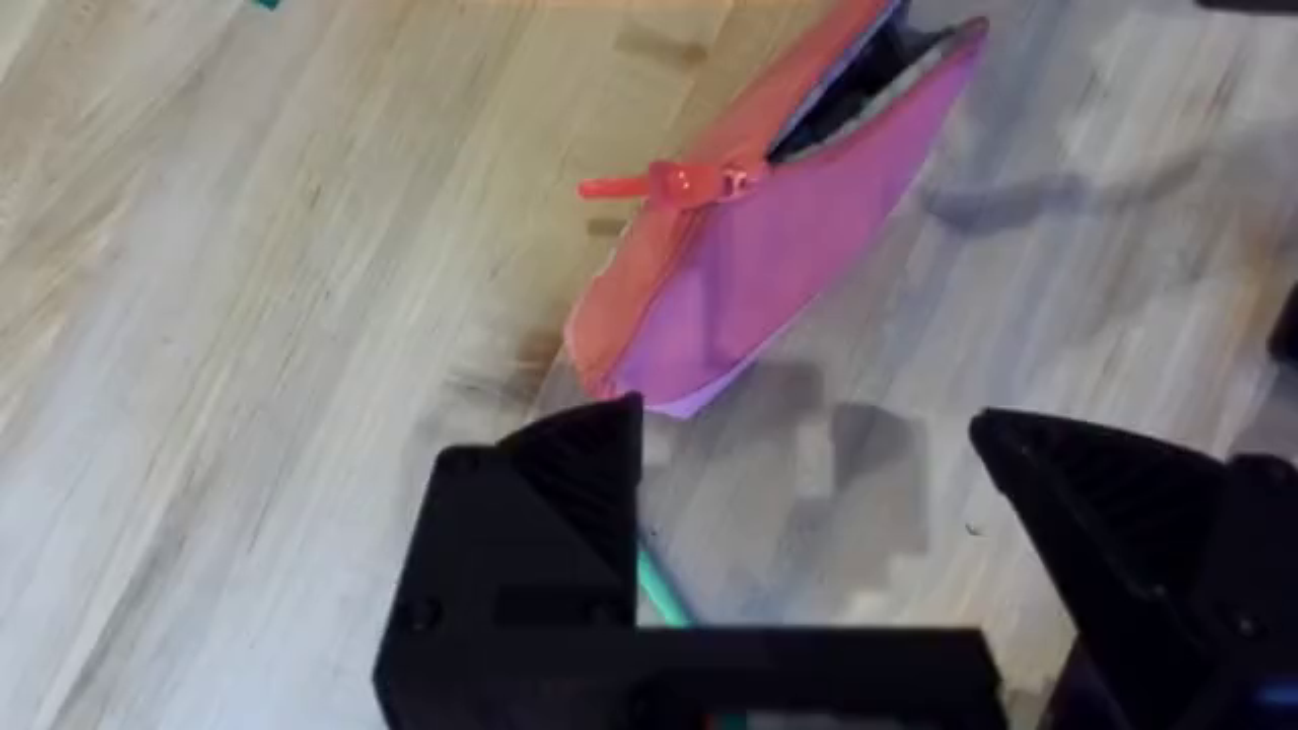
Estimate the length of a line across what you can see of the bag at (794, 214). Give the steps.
Physical size ≈ 8.6 cm
Endpoints: (709, 127), (845, 266)
Apparent size = √((845 - 709)² + (266 - 127)²) = 194 px
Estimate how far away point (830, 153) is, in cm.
28.4
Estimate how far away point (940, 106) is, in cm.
29.9
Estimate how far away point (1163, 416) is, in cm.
36.6
